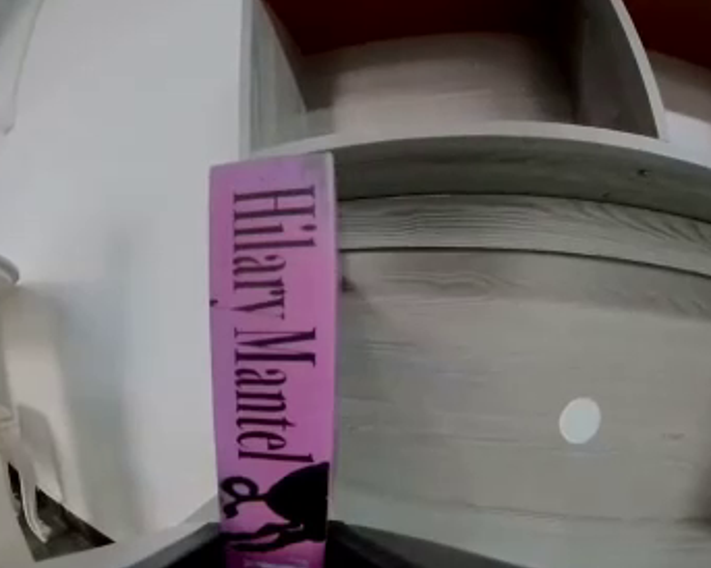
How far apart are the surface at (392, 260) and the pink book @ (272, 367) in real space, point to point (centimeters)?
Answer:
28.7 centimeters
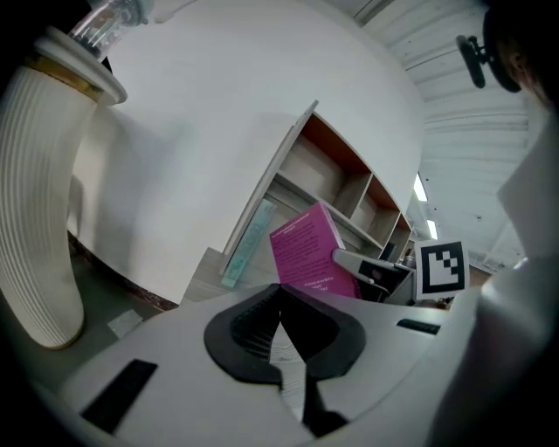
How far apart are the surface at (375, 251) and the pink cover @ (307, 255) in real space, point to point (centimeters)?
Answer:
53.8 centimeters
